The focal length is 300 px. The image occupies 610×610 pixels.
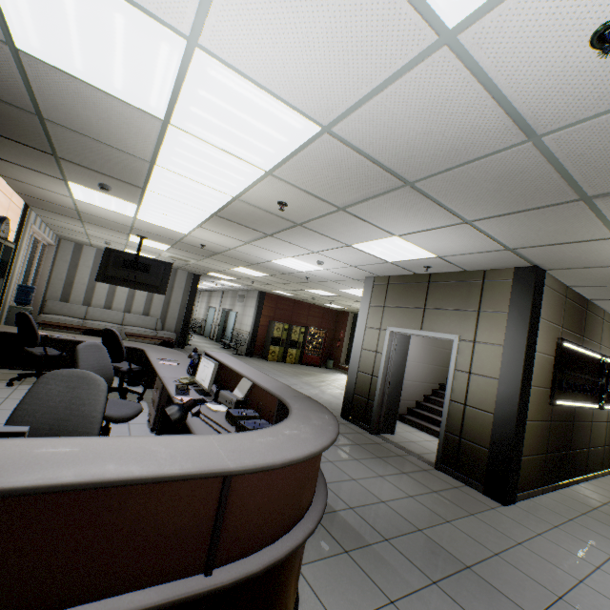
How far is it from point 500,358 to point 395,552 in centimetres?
306

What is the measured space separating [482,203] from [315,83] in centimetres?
198

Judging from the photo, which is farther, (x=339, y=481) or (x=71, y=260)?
(x=71, y=260)

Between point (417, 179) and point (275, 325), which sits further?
point (275, 325)

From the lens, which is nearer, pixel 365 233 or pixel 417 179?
pixel 417 179

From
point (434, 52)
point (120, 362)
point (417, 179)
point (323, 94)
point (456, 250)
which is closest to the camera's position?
point (434, 52)

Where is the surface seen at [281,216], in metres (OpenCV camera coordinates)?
(-0.34, -1.27, 4.39)

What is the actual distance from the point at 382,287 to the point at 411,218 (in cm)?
323

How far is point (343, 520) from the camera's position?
3.01 m

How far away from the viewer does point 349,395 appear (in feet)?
22.4

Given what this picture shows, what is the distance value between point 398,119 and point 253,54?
39.7 inches

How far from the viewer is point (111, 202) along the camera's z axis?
17.3 ft

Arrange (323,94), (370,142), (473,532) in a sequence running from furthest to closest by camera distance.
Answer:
(473,532)
(370,142)
(323,94)

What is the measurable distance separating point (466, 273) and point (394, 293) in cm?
154

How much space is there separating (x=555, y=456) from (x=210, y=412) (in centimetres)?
554

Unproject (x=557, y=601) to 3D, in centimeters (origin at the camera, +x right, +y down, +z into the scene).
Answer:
(205, 241, 248)

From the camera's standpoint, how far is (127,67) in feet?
6.84

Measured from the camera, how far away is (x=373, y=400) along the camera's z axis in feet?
20.6

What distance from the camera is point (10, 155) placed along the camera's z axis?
407 centimetres

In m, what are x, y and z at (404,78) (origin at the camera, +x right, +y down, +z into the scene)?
(0.57, -1.30, 1.75)

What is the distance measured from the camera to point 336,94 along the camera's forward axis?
1.97 metres

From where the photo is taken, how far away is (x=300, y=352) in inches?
625

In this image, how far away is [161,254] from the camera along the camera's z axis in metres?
9.73
